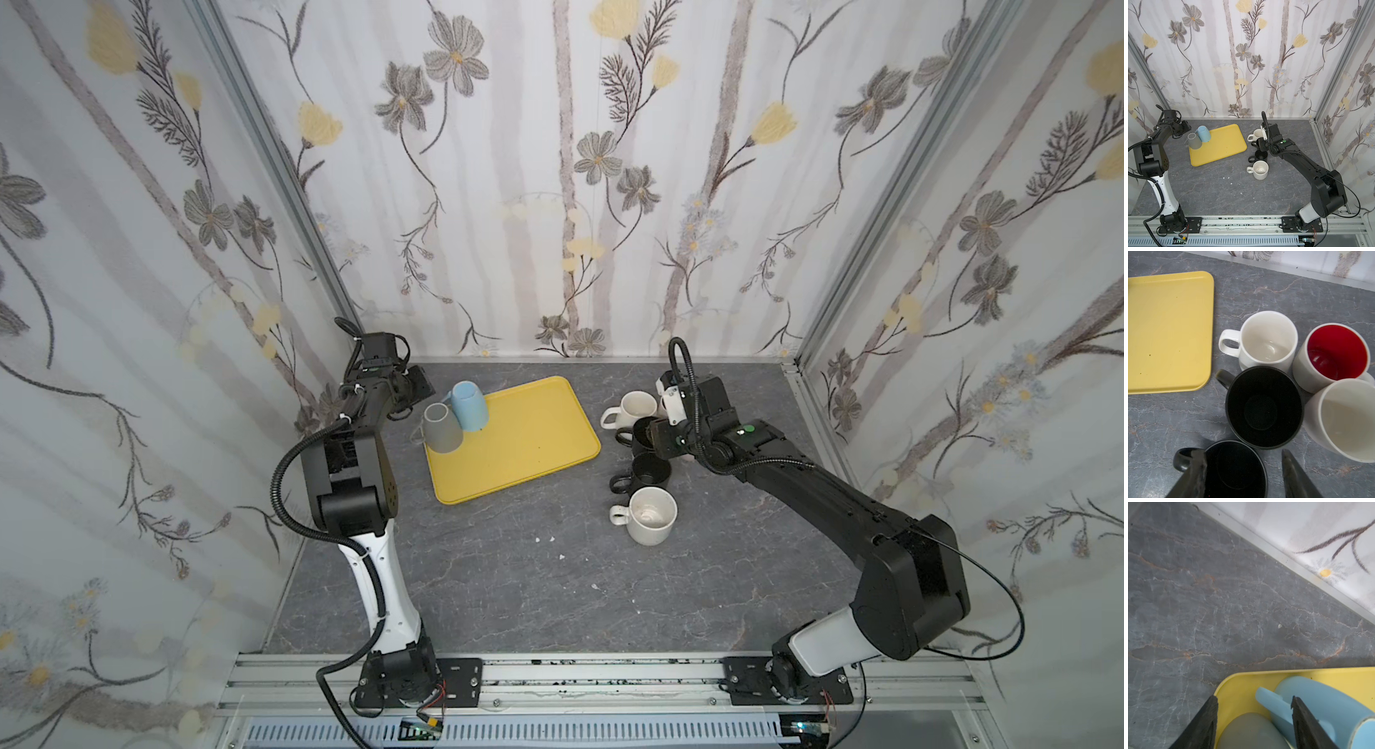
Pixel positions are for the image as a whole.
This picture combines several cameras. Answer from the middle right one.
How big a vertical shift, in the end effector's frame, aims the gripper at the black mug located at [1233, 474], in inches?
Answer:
down by 5.9in
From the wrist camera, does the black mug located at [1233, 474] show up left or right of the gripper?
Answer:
left
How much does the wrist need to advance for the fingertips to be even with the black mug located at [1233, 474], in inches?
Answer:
3.3in
